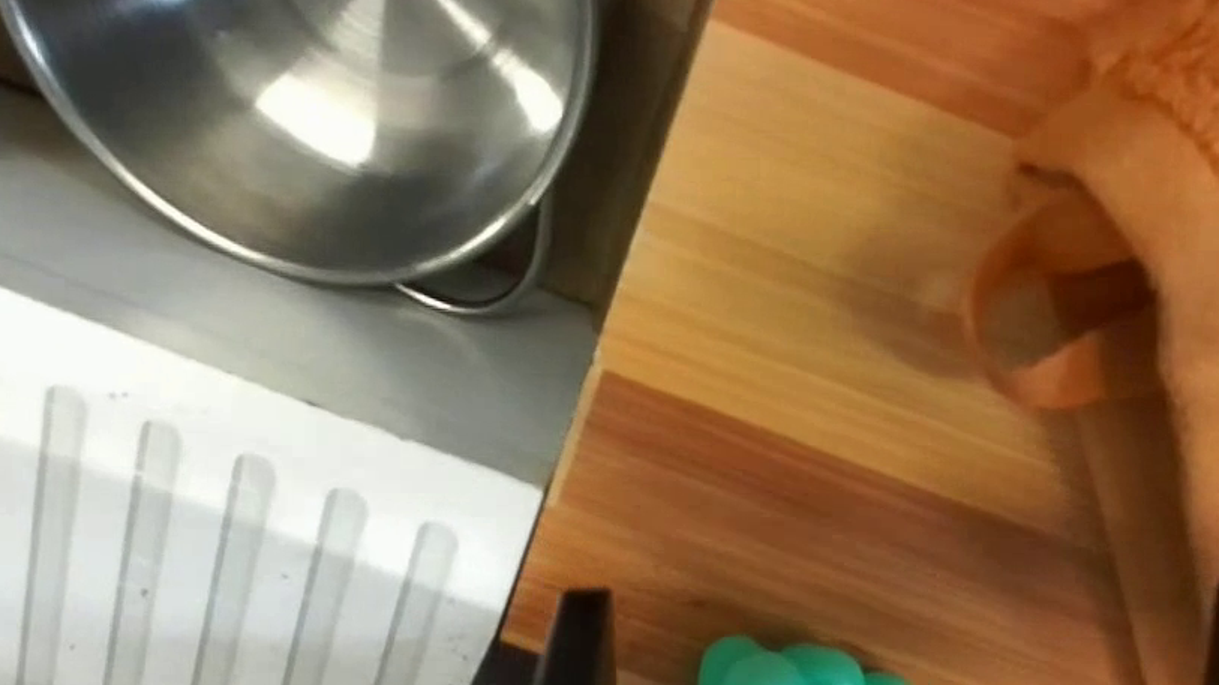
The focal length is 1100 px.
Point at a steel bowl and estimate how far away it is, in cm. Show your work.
Pixel: (326, 105)
Endpoints: (69, 125), (578, 125)
Size in the image = 578 - 69 = 509 px
Actual size ~ 10.8 cm
Depth = focal length * actual size / size in the image = 1100 * 10.8 / 509 = 23.3 cm
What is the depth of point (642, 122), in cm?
26.3
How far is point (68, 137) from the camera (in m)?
0.265
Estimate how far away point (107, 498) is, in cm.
21.7
